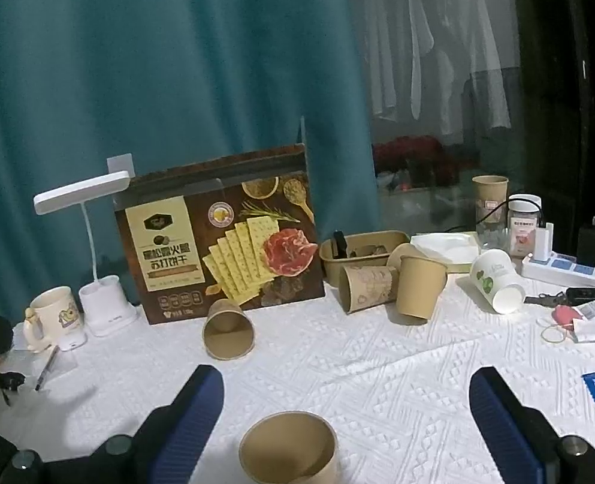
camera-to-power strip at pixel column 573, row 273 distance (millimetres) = 472
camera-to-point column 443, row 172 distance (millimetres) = 1145
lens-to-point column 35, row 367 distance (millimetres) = 511
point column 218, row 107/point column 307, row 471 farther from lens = point column 218, row 107
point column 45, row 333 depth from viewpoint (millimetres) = 582
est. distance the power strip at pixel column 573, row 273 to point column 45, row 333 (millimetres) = 958
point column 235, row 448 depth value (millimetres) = 340
